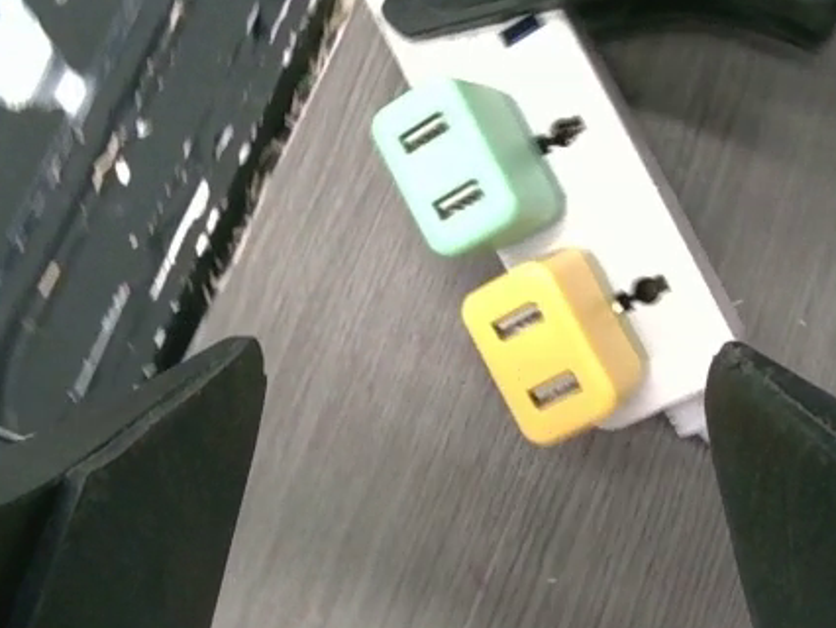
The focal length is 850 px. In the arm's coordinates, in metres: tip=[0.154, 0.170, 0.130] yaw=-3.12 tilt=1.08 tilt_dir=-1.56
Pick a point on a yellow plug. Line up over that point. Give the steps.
Yellow plug: at (542, 322)
Where the gripper would land: (478, 392)
Error right in the image ≈ 0.015 m
Error up in the image ≈ 0.012 m
Image right, in the arm's axes = (cos(yaw), sin(yaw)) = (cos(-3.12), sin(-3.12)) = (-1.000, -0.022)
Image up, in the arm's axes = (-sin(yaw), cos(yaw)) = (0.022, -1.000)
Move = error right × image right + error up × image up = 0.015 × (-1.000, -0.022) + 0.012 × (0.022, -1.000) = (-0.015, -0.012) m
Goal = tip + move = (0.154, 0.170) + (-0.015, -0.012) = (0.139, 0.158) m
Length of the move = √((-0.015)² + (-0.012)²) = 0.019 m
Already lined up (within 0.02 m)? 0.019 < 0.02, so yes
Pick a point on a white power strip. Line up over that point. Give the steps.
White power strip: at (623, 224)
Where the gripper would land: (478, 392)
Error right in the image ≈ 0.040 m
Error up in the image ≈ 0.043 m
Image right, in the arm's axes = (cos(yaw), sin(yaw)) = (cos(-3.12), sin(-3.12)) = (-1.000, -0.022)
Image up, in the arm's axes = (-sin(yaw), cos(yaw)) = (0.022, -1.000)
Move = error right × image right + error up × image up = 0.040 × (-1.000, -0.022) + 0.043 × (0.022, -1.000) = (-0.039, -0.044) m
Goal = tip + move = (0.154, 0.170) + (-0.039, -0.044) = (0.115, 0.126) m
Length of the move = √((-0.039)² + (-0.044)²) = 0.059 m
Already lined up (within 0.02 m)? 0.059 ≥ 0.02, so no
